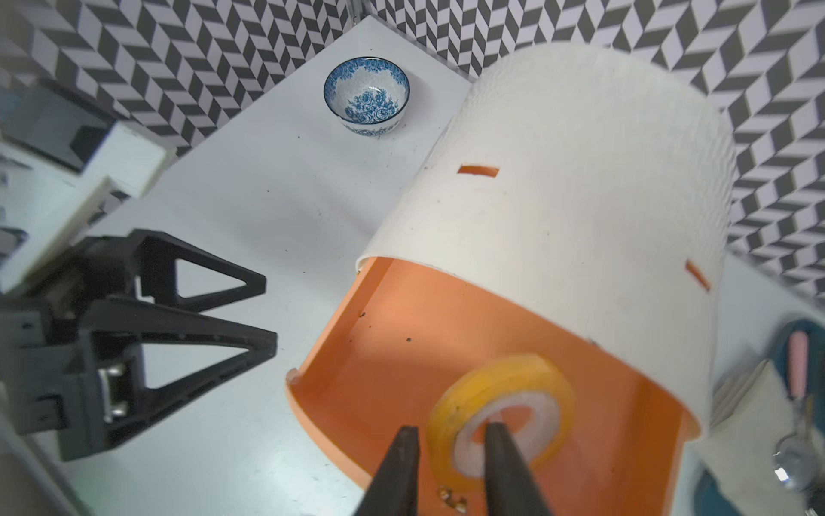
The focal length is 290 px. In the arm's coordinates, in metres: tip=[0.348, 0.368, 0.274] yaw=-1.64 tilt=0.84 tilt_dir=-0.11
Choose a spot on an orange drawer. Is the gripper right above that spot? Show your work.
Orange drawer: pixel (379, 358)
Going straight down, the gripper lands at: (441, 434)
Offset right in the image ≈ -0.031 m
Offset up in the image ≈ 0.029 m
Image right, in the arm's axes = (cos(yaw), sin(yaw)) = (cos(-1.64), sin(-1.64)) = (-0.069, -0.998)
Image up, in the arm's axes = (-sin(yaw), cos(yaw)) = (0.998, -0.069)
Move = offset right × image right + offset up × image up = -0.031 × (-0.069, -0.998) + 0.029 × (0.998, -0.069) = (0.031, 0.029) m
New position = tip + move = (0.348, 0.368) + (0.031, 0.029) = (0.379, 0.397) m
Distance to move = √(0.031² + 0.029²) = 0.042 m
Lined up (within 0.02 m)? 0.042 ≥ 0.02, so no
